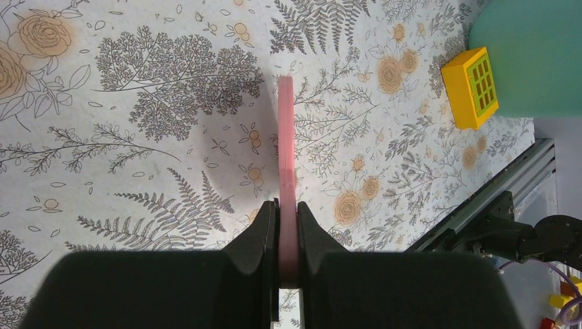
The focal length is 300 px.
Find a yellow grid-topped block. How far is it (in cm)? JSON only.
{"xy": [467, 73], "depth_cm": 39.4}
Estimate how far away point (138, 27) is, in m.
0.224
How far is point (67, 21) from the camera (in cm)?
20.2
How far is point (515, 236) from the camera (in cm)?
44.3
